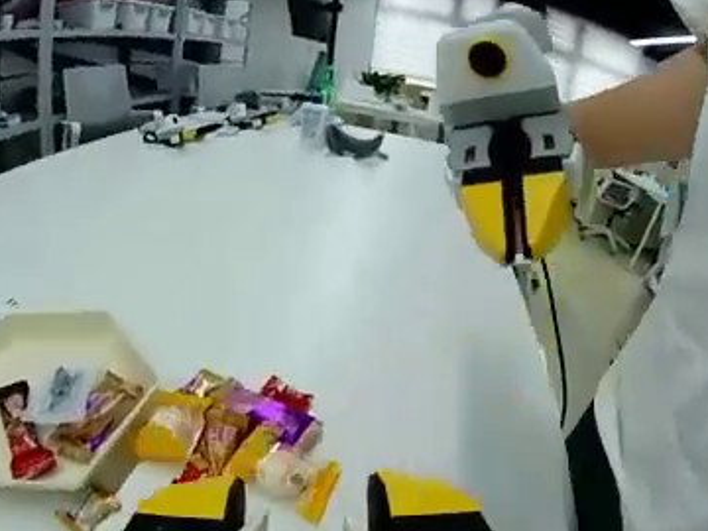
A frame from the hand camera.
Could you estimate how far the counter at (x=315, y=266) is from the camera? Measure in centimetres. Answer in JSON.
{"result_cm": 55.2}
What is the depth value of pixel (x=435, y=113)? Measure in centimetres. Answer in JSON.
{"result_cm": 345.2}
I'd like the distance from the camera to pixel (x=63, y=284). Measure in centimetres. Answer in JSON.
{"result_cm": 41.2}
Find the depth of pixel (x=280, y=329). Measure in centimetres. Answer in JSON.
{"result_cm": 41.5}
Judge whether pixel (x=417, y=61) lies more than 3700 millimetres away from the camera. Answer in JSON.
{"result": true}
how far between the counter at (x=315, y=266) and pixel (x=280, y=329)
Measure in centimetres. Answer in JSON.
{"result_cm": 15.3}
